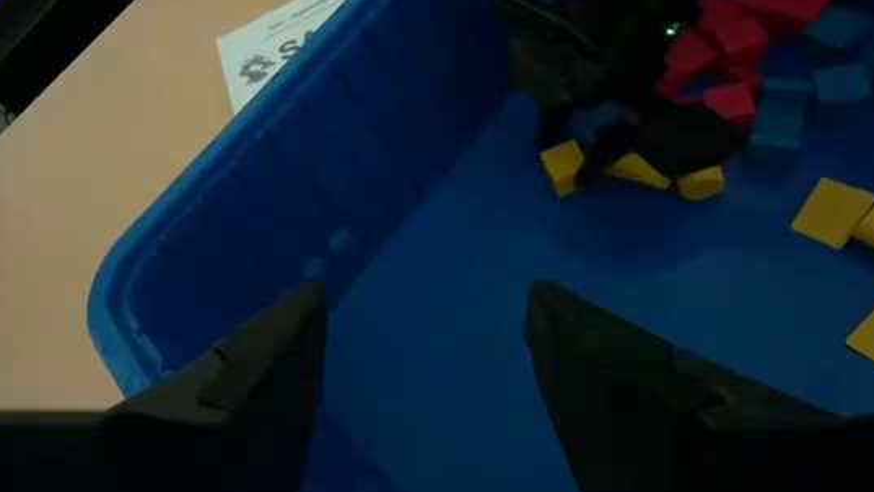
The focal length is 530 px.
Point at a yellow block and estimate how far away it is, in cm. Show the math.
Location: (839, 204)
Edges: (816, 240), (850, 186)
Apparent size = √((850 - 816)² + (240 - 186)²) = 64 px
Real size ≈ 4.0 cm
Depth = focal length × real size / apparent size = 530 × 4.0 / 64 = 33.1 cm
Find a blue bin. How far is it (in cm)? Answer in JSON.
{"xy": [365, 186], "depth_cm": 42.9}
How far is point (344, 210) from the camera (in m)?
0.43
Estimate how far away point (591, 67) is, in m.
0.31
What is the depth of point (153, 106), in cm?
75.2
